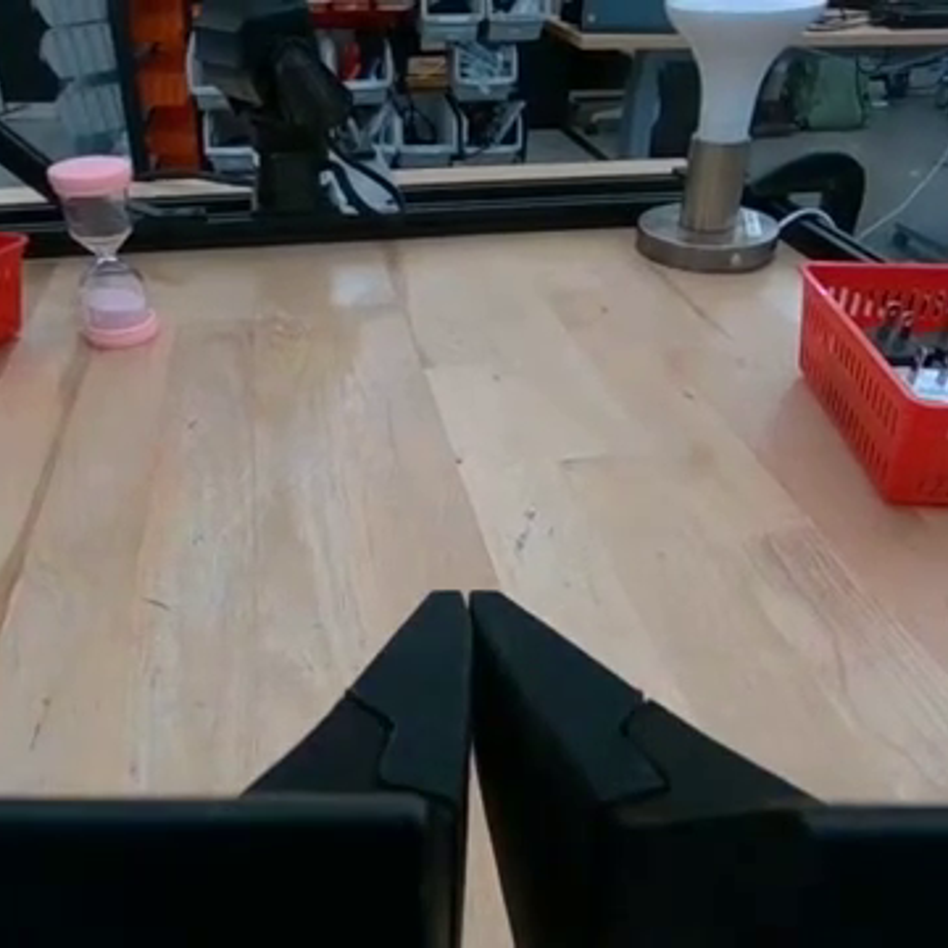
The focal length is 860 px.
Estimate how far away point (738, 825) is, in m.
0.040
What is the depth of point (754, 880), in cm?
3.8
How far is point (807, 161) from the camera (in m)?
0.654
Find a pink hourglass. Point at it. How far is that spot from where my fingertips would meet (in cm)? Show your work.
Where the fingertips would meet: at (464, 624), depth ≈ 10.9 cm
Pink hourglass: at (88, 180), depth ≈ 45.2 cm
Ahead = object depth − fingertip depth = 45.2 − 10.9 = 34.3 cm
Right of the fingertips ≈ -16.7 cm
Down from the fingertips ≈ -17.7 cm
Straight-line distance = √(ahead² + right² + down²) = √(34.3² + (-16.7)² + (-17.7)²) = 42.1 cm
